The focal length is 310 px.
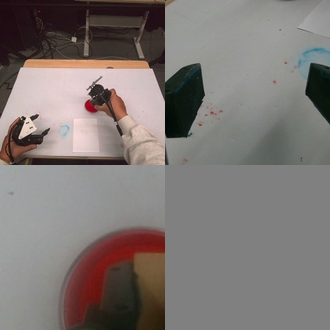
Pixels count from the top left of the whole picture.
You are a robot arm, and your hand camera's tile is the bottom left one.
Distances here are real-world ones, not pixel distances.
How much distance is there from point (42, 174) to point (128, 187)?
0.154 ft

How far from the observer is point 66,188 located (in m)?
0.172

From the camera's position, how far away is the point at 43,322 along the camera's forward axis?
15.4 cm

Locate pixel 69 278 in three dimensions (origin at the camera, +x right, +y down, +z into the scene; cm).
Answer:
(-0.6, 1.4, 14.5)

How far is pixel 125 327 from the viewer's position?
0.073 meters

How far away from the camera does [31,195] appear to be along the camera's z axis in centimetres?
17.2

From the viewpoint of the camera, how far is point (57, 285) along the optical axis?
15.9cm

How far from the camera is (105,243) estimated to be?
14.7 cm

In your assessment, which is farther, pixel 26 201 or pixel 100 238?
pixel 26 201

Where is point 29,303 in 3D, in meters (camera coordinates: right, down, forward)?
(-0.026, 0.028, 0.157)

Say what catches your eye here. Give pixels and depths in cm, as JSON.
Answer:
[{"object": "small tan block", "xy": [157, 303], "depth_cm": 9.0}]

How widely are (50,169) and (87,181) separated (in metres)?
0.021

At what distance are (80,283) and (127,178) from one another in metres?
0.067

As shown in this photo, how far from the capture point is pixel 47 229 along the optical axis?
0.547 ft

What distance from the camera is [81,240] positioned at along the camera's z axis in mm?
164

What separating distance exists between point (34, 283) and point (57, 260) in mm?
16

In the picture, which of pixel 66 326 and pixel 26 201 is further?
pixel 26 201
